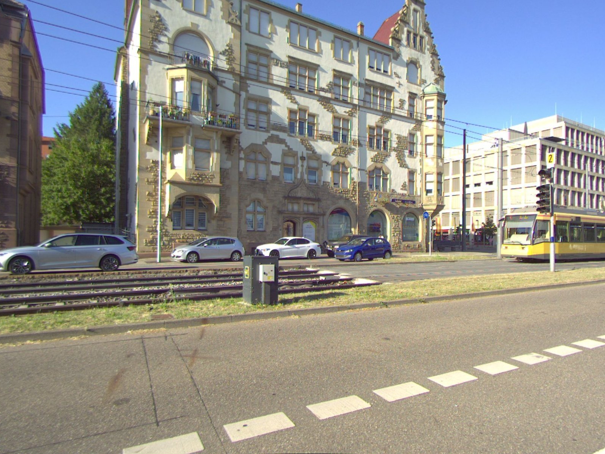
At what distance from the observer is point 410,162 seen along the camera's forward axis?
36.1m

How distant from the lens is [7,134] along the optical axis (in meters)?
20.6

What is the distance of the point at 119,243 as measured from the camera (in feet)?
48.1

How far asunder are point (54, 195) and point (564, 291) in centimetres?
4545

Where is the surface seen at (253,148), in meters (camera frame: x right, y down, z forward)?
(-3.65, -5.62, 28.07)

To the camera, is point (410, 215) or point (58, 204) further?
point (58, 204)

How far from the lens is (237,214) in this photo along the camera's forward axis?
2719cm

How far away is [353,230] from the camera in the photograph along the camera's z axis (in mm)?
32518

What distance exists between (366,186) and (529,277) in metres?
23.0

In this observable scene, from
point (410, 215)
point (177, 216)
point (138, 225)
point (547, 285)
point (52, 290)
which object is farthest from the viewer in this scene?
point (410, 215)

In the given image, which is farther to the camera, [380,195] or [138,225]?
[380,195]

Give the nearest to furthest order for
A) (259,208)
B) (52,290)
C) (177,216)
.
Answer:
(52,290) < (177,216) < (259,208)

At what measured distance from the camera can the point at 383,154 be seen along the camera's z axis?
34377 mm

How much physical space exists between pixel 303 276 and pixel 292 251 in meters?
11.6

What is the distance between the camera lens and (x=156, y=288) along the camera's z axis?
380 inches

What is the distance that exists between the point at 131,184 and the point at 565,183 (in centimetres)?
7995

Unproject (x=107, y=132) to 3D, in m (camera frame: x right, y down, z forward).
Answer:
(-25.27, -11.73, 49.08)

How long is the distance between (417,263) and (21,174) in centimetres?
2181

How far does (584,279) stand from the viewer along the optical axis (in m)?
11.4

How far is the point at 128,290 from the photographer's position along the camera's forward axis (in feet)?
30.8

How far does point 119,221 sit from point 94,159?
1860 cm

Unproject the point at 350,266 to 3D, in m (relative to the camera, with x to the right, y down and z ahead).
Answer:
(2.05, 1.62, 15.79)

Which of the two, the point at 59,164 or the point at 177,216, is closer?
the point at 177,216
